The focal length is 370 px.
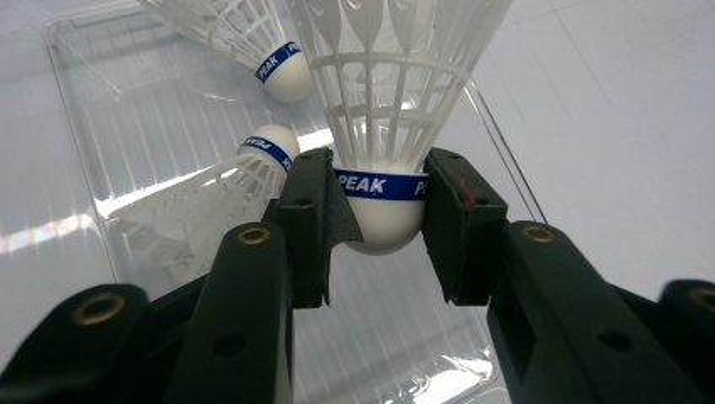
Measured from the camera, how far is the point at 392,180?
0.310 feet

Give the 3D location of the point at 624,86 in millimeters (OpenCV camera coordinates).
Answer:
(171, -74, 233)

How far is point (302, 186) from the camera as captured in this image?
9.0 cm

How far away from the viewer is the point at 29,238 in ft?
0.54

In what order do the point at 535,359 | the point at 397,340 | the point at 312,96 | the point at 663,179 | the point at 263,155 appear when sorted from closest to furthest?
1. the point at 535,359
2. the point at 263,155
3. the point at 397,340
4. the point at 312,96
5. the point at 663,179

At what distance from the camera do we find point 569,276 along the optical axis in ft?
0.21

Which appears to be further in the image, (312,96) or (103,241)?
(312,96)

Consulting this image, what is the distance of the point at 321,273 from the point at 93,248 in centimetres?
13.9

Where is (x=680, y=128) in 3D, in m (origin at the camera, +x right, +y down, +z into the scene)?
(0.205, -0.047, 0.231)

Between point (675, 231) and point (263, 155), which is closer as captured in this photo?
point (263, 155)

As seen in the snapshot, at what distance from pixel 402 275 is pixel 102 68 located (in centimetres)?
18.8

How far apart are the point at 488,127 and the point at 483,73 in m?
0.04

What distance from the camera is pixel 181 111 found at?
18.8 cm

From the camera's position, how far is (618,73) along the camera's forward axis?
0.23 metres

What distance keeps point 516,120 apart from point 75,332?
0.727 ft

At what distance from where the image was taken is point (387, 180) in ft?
0.31

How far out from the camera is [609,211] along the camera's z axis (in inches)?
8.27
